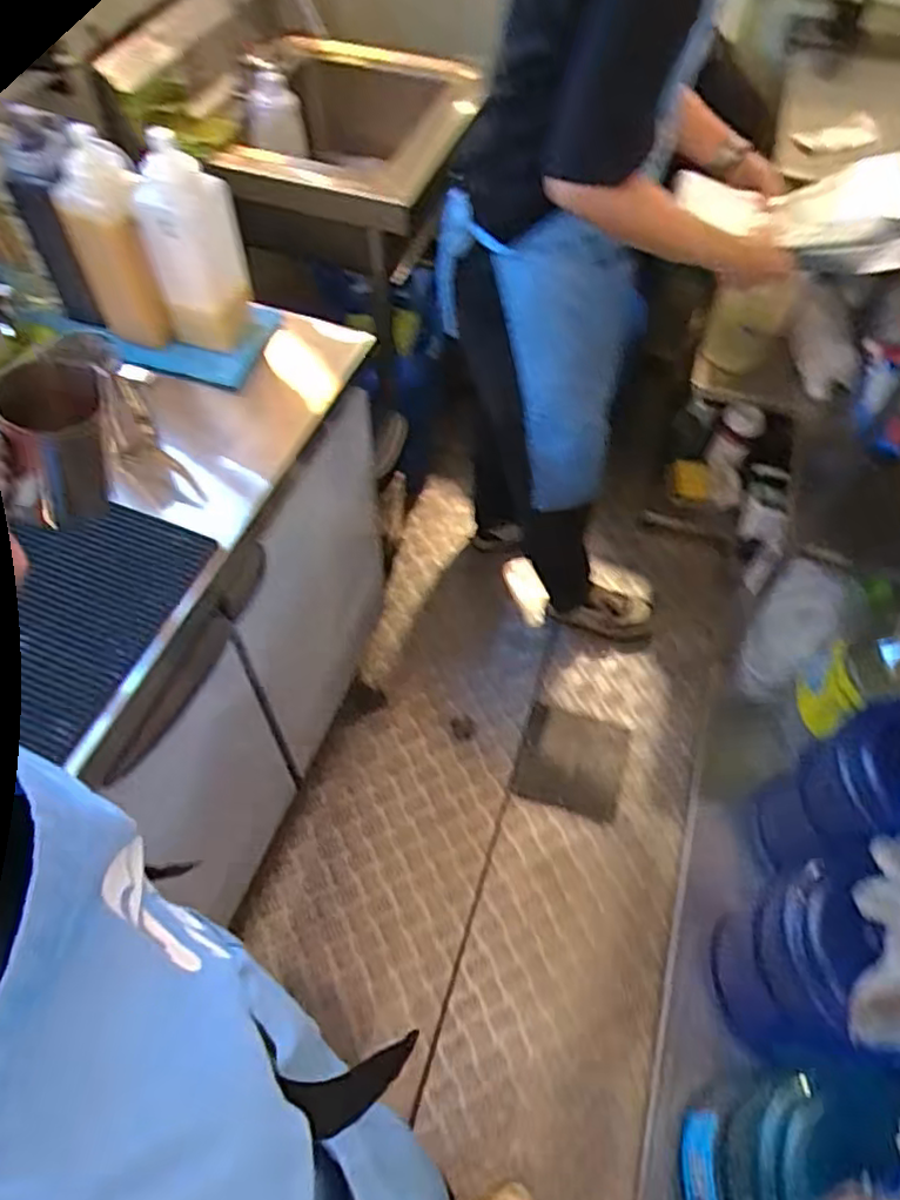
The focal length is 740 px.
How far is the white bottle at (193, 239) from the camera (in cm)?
82.7
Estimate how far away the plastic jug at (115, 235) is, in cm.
82.2
